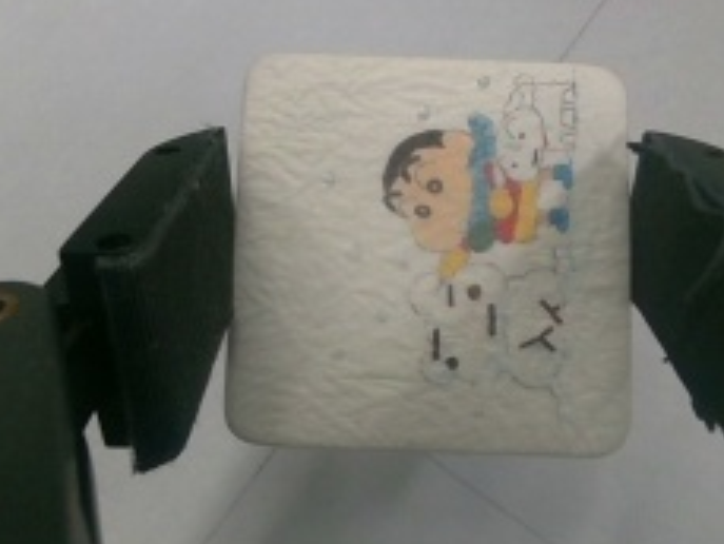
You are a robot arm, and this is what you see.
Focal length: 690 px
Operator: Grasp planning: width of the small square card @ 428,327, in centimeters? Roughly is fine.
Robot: approx. 5 centimeters
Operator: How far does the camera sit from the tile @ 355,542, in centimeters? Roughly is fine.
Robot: approx. 14 centimeters
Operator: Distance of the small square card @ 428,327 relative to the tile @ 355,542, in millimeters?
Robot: approx. 67 millimeters
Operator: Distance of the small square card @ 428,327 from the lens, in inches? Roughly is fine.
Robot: approx. 4 inches
